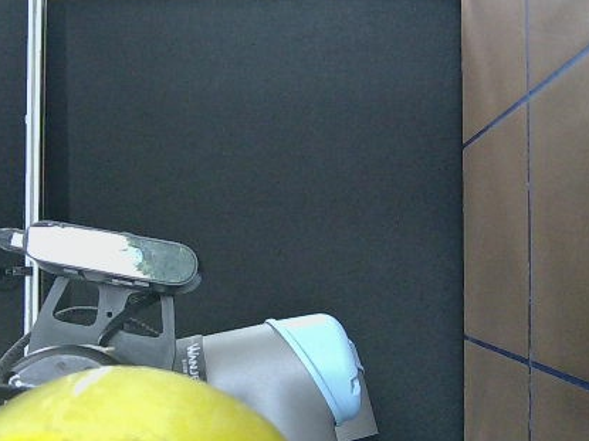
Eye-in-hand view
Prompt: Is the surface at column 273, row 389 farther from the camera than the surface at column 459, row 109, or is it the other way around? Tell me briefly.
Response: Farther: the surface at column 459, row 109

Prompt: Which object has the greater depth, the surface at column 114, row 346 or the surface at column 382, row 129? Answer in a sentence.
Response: The surface at column 382, row 129 is farther.

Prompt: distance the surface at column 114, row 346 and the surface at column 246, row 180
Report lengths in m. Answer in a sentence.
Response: That's roughly 1.17 m.

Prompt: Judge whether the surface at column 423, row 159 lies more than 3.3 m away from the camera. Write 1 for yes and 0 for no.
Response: 0

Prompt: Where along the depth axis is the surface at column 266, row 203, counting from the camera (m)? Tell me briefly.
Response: Approximately 1.48 m.

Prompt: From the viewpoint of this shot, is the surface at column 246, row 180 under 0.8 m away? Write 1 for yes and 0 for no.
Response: 0

